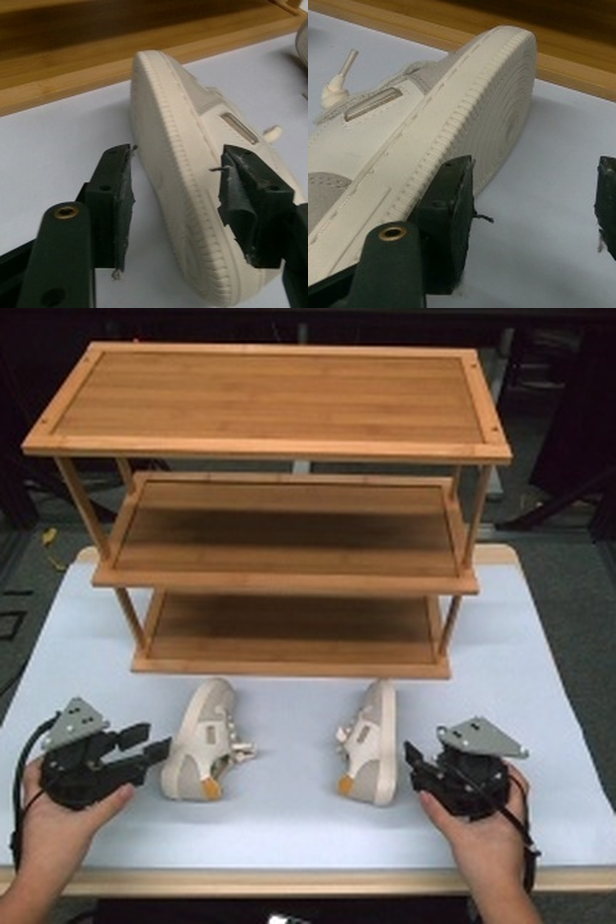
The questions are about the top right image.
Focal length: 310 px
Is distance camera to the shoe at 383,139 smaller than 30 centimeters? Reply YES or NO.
YES.
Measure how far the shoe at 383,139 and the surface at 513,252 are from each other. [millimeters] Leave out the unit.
82
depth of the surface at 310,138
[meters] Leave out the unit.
0.128
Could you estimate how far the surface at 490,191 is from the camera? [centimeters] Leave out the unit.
17.4
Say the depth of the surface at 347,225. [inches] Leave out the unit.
4.0
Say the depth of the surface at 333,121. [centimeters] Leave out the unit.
13.0
